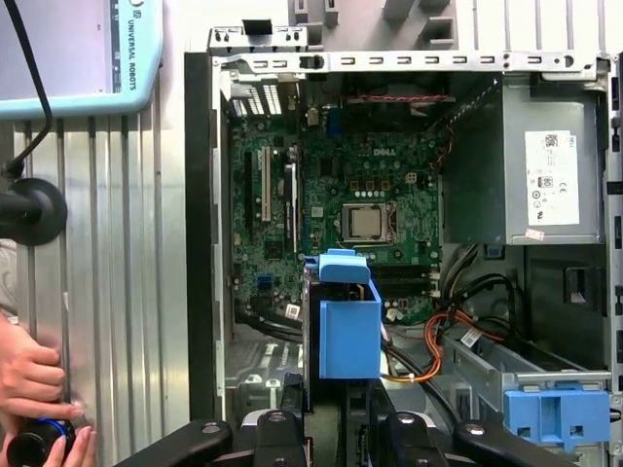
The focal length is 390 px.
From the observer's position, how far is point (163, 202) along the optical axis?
47.1cm

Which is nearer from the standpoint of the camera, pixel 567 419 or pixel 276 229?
pixel 567 419

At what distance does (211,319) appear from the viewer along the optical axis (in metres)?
0.297

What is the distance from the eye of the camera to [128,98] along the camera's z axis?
430 millimetres

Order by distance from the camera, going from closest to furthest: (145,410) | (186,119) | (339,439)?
(339,439) → (186,119) → (145,410)

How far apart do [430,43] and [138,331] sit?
484 millimetres

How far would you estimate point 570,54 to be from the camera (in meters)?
0.301

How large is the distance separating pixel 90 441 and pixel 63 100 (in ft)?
1.322

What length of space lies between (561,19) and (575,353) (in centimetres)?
40.8

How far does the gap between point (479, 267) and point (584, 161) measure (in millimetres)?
179

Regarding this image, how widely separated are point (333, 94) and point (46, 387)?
0.452 meters

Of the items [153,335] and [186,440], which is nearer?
[186,440]

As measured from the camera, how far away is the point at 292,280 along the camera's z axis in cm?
45.2

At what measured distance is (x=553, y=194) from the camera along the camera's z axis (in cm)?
31.4

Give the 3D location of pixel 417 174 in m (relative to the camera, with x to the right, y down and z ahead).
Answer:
(0.124, -0.075, 0.455)

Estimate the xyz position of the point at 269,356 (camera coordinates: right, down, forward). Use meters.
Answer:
(-0.043, 0.119, 0.386)

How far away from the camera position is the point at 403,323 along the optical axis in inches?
17.64

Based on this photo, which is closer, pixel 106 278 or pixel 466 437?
pixel 466 437

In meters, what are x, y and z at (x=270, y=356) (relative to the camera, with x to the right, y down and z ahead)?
(-0.042, 0.119, 0.386)

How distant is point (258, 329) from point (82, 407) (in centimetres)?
26.6

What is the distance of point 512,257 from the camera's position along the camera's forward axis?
0.464 m

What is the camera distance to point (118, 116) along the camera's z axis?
1.545ft

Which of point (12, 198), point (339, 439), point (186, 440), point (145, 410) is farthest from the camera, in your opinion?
point (145, 410)
